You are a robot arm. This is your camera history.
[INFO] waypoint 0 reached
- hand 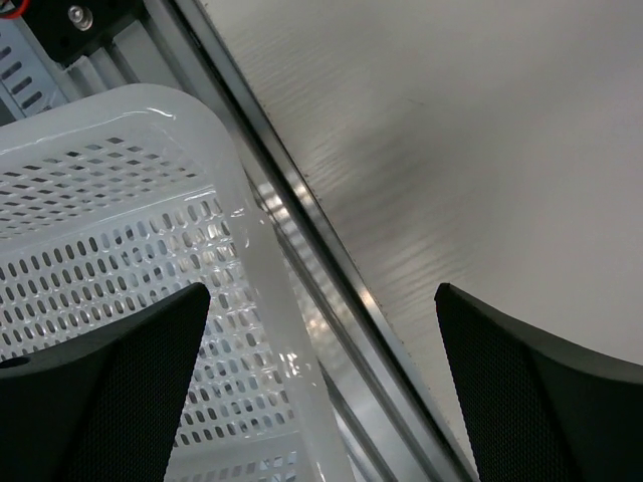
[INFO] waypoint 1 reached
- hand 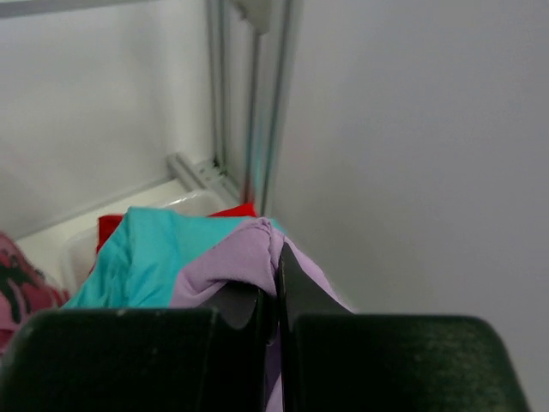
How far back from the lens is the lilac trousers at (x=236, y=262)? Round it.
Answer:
approx. 10 centimetres
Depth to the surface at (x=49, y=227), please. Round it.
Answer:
approx. 66 centimetres
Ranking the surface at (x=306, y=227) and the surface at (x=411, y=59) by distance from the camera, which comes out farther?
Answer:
the surface at (x=306, y=227)
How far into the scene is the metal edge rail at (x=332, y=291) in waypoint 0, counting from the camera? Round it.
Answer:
approx. 27 centimetres
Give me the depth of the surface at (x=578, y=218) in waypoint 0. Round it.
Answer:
approx. 25 centimetres
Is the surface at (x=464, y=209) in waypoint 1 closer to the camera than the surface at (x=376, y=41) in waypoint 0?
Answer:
no
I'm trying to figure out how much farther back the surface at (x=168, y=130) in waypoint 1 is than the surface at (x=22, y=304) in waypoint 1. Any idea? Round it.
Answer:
approx. 40 centimetres
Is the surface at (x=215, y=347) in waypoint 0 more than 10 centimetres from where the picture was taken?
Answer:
yes
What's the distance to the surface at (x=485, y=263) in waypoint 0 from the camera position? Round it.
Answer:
approx. 26 centimetres
